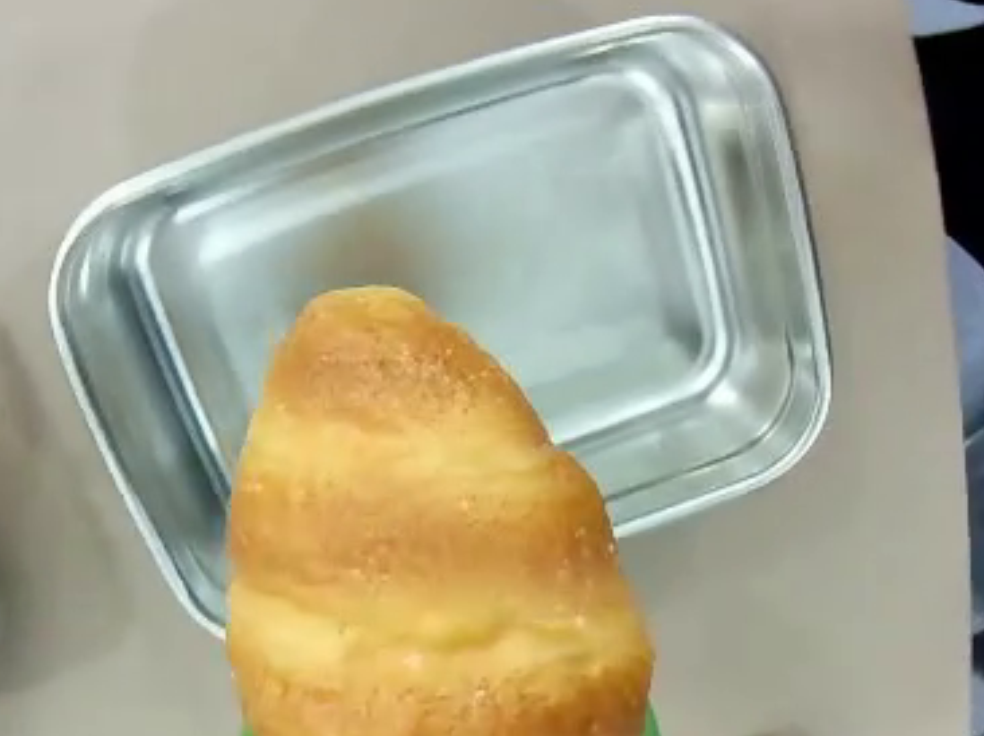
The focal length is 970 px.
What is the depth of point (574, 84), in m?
0.259
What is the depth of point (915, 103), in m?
0.275
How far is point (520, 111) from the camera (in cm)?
26.2
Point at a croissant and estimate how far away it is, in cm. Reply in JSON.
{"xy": [423, 560], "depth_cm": 10.3}
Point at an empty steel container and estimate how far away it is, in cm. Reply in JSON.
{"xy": [662, 237], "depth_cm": 28.0}
